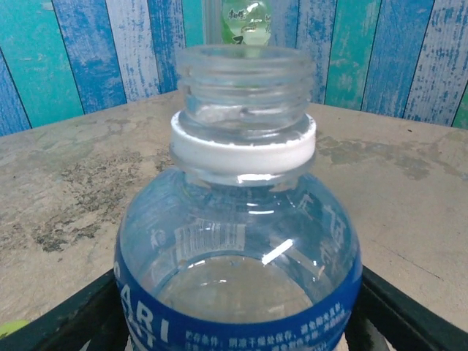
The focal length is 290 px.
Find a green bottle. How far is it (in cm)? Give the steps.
Location: (246, 18)
Edges: (221, 22), (270, 22)
Span in pixels = 270 − 221 = 49 px
Physical span ≈ 6.2 cm
Distance = focal length × physical span ÷ span in pixels = 290 × 6.2 ÷ 49 = 36.7 cm
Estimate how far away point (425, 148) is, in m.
0.39
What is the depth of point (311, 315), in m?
0.06
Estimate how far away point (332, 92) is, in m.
0.62
